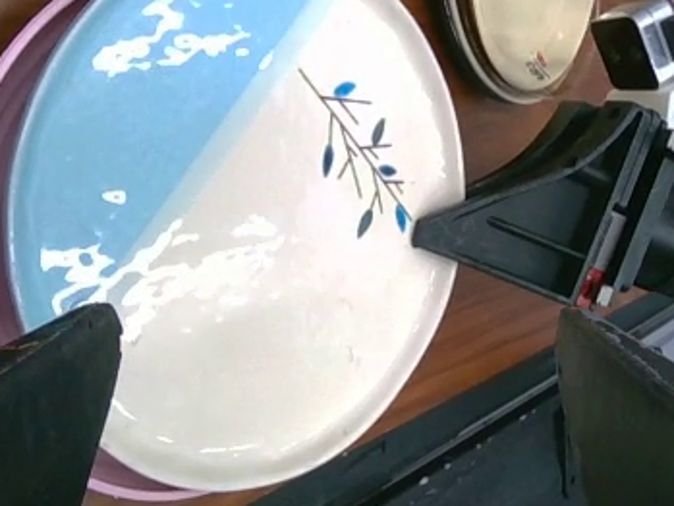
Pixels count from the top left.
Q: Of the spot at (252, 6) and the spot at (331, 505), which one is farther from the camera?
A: spot at (331, 505)
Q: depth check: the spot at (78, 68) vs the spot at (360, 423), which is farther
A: spot at (360, 423)
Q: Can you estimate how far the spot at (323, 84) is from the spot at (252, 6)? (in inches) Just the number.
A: 1.8
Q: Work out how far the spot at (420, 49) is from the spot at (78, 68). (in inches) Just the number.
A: 6.5
